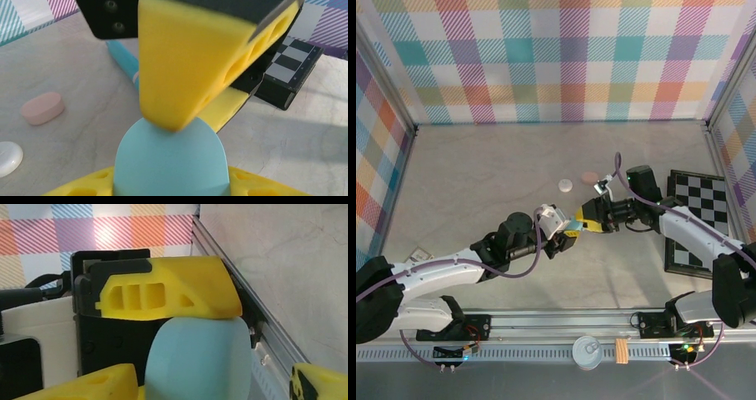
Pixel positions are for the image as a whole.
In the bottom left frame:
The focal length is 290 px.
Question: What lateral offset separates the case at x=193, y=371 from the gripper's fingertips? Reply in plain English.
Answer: That's 0.6 cm left.

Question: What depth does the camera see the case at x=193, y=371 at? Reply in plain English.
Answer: Looks like 8.6 cm.

